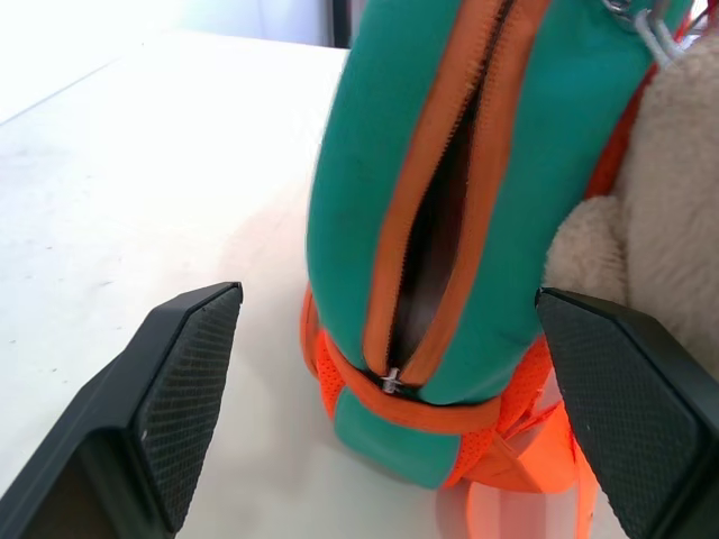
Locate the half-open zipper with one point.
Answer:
(439, 225)

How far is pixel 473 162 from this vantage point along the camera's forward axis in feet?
0.308

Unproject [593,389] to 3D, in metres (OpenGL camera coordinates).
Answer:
(0.042, -0.021, -0.079)

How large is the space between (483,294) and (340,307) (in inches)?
1.50

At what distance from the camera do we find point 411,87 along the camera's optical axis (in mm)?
88

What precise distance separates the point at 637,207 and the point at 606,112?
0.020 metres

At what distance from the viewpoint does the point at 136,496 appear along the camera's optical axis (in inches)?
2.44

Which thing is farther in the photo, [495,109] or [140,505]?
[495,109]

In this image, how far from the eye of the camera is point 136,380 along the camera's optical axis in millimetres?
63

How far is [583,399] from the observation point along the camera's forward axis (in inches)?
3.23

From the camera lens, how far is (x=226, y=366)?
0.096 metres

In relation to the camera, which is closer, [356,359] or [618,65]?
[618,65]

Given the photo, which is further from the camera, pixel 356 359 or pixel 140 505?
pixel 356 359

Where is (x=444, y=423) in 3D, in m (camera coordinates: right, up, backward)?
(0.026, -0.047, -0.135)

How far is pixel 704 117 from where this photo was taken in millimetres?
75

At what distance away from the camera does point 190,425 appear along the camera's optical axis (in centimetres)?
7.4

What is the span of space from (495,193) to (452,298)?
1.09 inches

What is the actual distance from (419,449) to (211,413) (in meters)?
0.087
